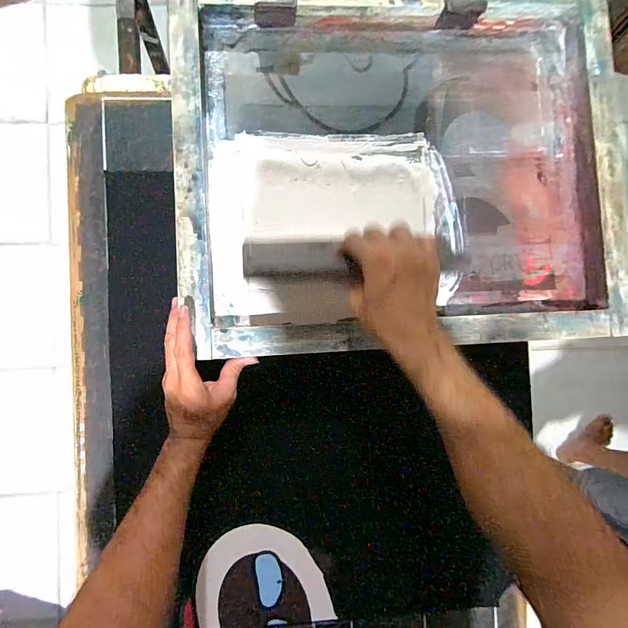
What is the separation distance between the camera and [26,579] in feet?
4.118

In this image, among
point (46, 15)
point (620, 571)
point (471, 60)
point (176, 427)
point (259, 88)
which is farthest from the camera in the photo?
point (46, 15)

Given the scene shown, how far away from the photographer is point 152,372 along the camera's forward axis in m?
0.479

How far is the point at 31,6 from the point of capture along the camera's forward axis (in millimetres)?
1193

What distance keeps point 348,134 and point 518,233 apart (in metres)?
0.267

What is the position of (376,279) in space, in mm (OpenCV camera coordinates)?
(57, -33, 364)

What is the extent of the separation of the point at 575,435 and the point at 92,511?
5.009ft

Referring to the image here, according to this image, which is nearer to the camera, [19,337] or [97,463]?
[97,463]

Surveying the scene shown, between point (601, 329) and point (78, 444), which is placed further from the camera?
point (601, 329)

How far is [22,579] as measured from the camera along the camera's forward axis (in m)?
1.245

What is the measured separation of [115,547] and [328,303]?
34.2 cm

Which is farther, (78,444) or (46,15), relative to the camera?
(46,15)

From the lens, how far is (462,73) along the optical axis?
1.790 feet

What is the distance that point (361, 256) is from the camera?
37.6 cm

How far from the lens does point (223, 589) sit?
467mm

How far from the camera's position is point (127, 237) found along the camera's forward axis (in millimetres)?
472

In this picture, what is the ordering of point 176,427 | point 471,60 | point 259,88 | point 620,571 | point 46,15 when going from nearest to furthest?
point 620,571
point 176,427
point 259,88
point 471,60
point 46,15

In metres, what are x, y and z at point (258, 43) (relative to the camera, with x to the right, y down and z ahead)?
(-0.075, -0.354, 0.497)

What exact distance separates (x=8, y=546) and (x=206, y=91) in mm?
1665

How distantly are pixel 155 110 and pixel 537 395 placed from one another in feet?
5.100

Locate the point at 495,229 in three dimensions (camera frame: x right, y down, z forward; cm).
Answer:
(23.8, -11.2, 52.7)

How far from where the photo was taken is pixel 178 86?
44.8 cm

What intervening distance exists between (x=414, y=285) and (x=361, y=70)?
338mm
